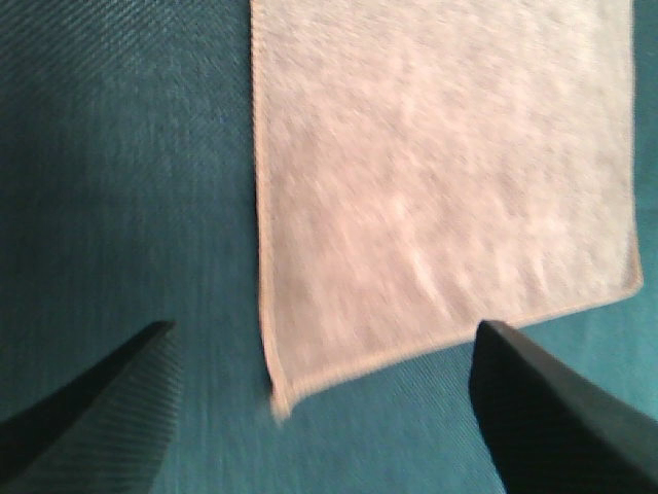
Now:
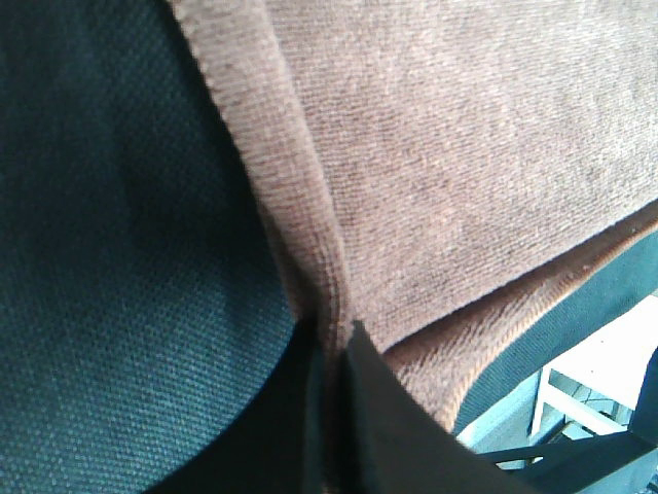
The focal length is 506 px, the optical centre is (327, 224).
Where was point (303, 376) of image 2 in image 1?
on the gripper
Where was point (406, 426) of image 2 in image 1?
on the gripper
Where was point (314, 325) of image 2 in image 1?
on the gripper
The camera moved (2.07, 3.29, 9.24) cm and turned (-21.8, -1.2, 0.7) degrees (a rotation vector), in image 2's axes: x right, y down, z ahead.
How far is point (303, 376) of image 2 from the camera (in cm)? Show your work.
Match in image 1: it moves with the camera, so can't triangulate
Estimated depth ≈ 8.9 cm
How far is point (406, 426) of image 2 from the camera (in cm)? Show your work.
Match in image 1: it moves with the camera, so can't triangulate
Estimated depth ≈ 7.5 cm
